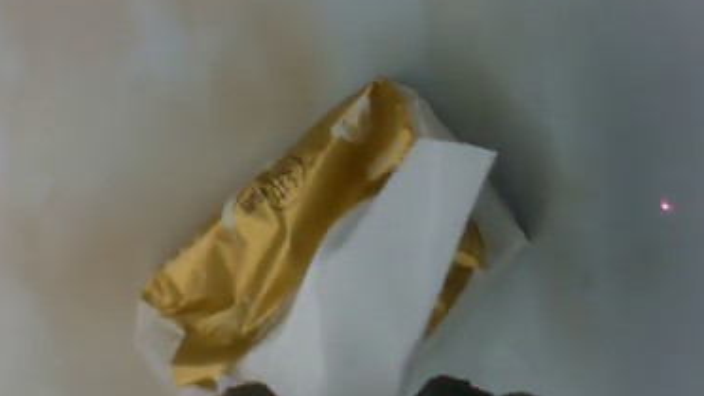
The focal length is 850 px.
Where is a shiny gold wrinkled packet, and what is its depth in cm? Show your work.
Pixel: (220, 290)
Edges: (181, 332), (416, 97)
Span in the image = sqrt((416 - 181)^2 + (332 - 97)^2) = 332 px
Actual span: about 13.5 cm
Depth = focal length * actual span / span in the image = 850 * 13.5 / 332 = 34.6 cm
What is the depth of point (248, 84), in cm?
36.0
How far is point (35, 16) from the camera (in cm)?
36.5
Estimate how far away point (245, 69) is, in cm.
35.9
